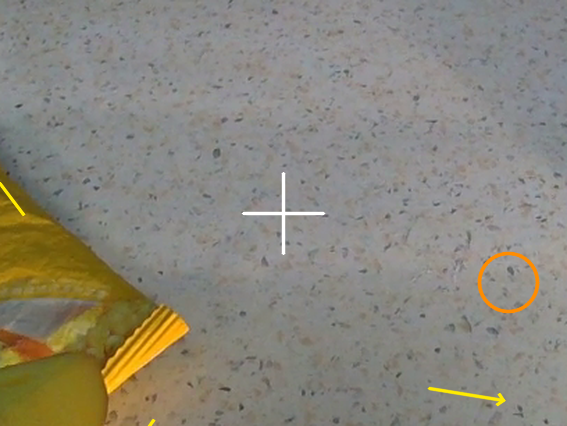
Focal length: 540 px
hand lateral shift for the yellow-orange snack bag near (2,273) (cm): left 10.6
